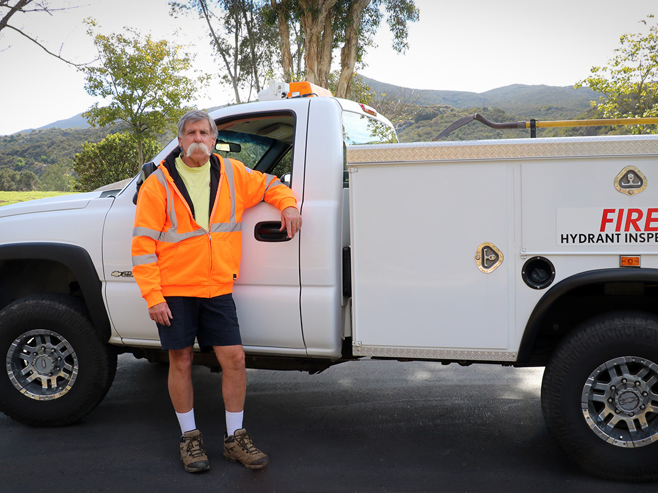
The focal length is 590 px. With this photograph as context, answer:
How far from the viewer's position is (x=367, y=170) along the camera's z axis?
3.17 m

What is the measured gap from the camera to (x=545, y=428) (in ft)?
12.7

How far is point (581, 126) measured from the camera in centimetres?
341

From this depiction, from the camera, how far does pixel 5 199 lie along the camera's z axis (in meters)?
21.8

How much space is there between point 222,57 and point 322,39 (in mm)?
13811

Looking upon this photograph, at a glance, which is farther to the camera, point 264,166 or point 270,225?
point 264,166

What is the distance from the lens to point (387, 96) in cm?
2539

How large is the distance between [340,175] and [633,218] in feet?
5.11

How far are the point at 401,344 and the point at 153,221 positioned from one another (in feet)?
4.94

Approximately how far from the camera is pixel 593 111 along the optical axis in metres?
23.3

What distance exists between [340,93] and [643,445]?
46.0 feet

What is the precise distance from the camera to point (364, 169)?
10.4 ft

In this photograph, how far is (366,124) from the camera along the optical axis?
166 inches

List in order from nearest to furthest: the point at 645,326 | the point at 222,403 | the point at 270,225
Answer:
the point at 645,326 → the point at 270,225 → the point at 222,403

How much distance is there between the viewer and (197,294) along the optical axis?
324 cm

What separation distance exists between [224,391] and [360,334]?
2.83ft

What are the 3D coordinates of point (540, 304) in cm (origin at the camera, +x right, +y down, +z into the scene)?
(107, 30, 300)

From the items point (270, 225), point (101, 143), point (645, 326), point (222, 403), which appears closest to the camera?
point (645, 326)

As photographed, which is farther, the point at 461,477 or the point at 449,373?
the point at 449,373

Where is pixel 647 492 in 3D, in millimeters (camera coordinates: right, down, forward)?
(1575, 1217, 2915)

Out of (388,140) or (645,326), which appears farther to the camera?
(388,140)

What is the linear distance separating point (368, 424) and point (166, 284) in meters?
1.70

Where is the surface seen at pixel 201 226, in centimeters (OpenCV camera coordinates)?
(-70, -11, 325)
